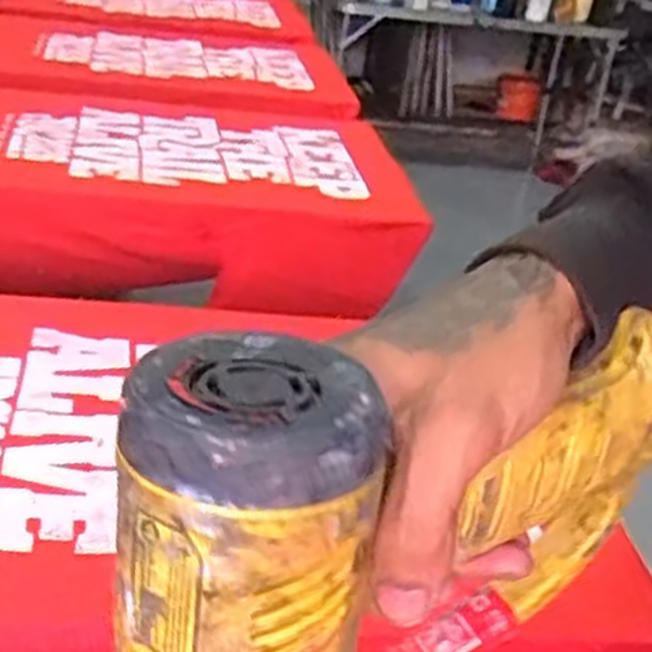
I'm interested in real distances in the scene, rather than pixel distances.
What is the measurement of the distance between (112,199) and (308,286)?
0.791ft

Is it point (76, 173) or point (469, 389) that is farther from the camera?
point (76, 173)

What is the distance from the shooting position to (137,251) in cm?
112.0

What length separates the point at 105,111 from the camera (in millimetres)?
1326

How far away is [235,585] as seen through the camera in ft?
0.81

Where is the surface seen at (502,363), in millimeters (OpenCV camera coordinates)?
(50, 12, 296)

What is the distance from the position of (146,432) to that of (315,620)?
0.225 ft

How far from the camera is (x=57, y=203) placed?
3.535 ft

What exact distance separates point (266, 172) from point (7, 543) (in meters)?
0.73

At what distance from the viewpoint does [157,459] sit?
24.2 centimetres

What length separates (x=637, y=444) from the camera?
33.8 centimetres

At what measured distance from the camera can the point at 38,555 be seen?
1.842ft

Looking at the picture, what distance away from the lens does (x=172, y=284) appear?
114.2 cm

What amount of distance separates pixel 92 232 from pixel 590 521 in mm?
831

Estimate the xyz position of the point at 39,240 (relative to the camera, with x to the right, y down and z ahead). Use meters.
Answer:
(-0.311, -0.091, 1.085)

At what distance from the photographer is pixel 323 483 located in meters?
0.24

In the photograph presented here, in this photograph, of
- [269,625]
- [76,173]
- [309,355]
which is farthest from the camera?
[76,173]

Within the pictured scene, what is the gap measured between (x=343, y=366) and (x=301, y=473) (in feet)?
0.16

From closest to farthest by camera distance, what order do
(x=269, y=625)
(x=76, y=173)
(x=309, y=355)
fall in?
1. (x=269, y=625)
2. (x=309, y=355)
3. (x=76, y=173)

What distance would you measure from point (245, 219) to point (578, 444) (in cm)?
83.6

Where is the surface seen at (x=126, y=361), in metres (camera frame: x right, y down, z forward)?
(-0.158, 0.028, 0.781)

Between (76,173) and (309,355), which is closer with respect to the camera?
(309,355)

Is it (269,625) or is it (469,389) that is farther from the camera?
(469,389)
